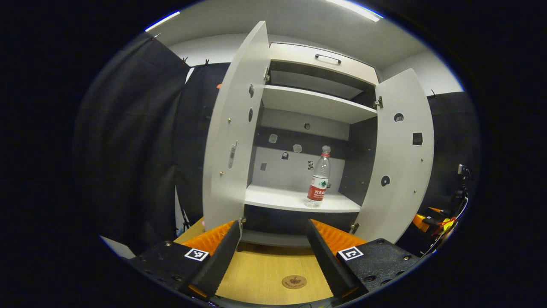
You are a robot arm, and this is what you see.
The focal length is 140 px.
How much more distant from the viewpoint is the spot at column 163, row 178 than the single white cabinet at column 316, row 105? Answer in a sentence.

The spot at column 163, row 178 is farther from the camera than the single white cabinet at column 316, row 105 by 19.0 cm.

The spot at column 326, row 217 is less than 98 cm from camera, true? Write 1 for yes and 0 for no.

1

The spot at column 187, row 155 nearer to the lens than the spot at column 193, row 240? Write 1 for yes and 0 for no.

0

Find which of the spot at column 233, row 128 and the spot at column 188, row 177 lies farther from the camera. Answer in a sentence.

Comparing how far the spot at column 233, row 128 and the spot at column 188, row 177 are from the camera, the farther is the spot at column 188, row 177.

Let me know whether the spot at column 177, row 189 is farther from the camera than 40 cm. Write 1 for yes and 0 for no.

1

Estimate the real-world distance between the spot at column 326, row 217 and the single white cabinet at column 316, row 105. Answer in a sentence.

distance from the spot at column 326, row 217 to the single white cabinet at column 316, row 105 is roughly 65.1 cm

